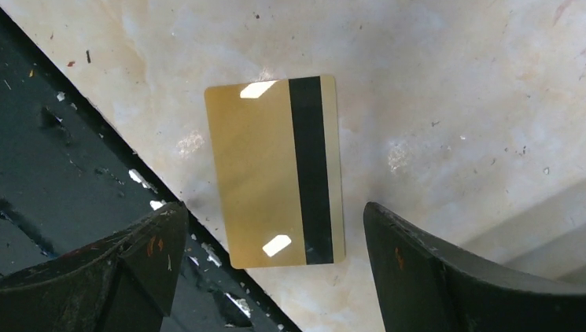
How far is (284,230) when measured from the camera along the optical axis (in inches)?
6.15

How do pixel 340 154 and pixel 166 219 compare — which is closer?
pixel 166 219

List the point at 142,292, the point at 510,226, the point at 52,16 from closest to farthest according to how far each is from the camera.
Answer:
the point at 142,292, the point at 52,16, the point at 510,226

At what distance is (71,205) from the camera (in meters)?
0.153

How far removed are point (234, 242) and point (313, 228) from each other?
0.038m

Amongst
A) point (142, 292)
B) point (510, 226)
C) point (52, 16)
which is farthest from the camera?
point (510, 226)

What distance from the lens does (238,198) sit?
152 millimetres

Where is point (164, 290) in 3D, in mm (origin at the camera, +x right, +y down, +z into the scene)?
(-45, 44, 118)

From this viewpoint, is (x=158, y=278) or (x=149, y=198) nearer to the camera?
(x=158, y=278)

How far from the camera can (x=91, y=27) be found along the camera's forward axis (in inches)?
5.22

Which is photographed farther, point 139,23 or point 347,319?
point 347,319

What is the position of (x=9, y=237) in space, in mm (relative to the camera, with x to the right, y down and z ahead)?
(-133, 34, 154)

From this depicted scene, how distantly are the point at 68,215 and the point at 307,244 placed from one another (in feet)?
0.369

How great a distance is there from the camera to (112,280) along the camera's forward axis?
81 millimetres

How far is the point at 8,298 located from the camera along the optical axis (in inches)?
1.97

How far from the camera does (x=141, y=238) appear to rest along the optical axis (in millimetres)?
98

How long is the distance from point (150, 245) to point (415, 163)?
108mm

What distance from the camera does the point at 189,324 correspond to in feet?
0.560

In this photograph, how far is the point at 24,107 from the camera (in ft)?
0.462

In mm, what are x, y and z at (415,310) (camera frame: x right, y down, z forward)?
(33, 39, 93)

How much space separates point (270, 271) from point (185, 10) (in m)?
0.120

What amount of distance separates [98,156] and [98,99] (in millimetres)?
25

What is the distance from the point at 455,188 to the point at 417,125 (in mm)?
33
